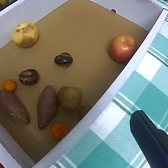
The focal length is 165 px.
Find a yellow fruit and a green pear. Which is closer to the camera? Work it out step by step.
Yellow fruit: pixel (25, 34), depth: about 38.1 cm
Green pear: pixel (69, 98), depth: about 29.5 cm
Depths: 29.5 < 38.1
Closer to the camera: green pear
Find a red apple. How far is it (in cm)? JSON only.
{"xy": [122, 48], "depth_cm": 33.7}
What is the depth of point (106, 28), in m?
0.437
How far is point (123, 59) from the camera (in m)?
0.347
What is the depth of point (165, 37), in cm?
41.6
